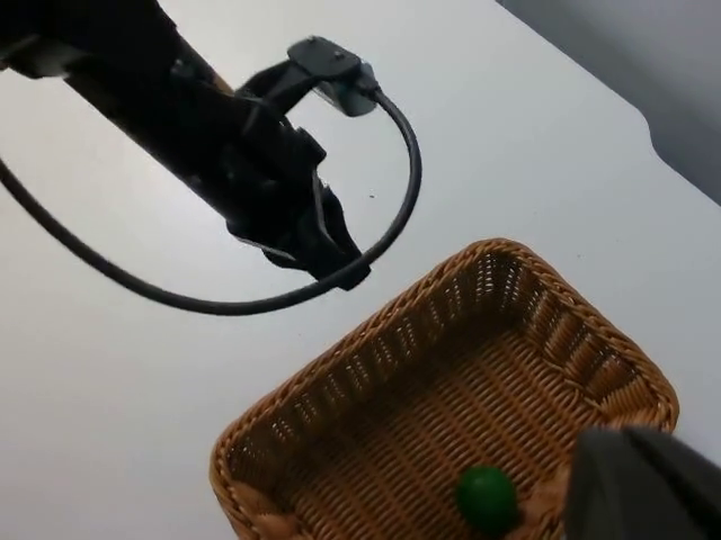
Depth estimate for point 179,419, please. [inches] Number only.
Answer: 21.6
Any idea how far point 473,416 is from the basket at 361,343, in inches? Number only.
Answer: 4.3
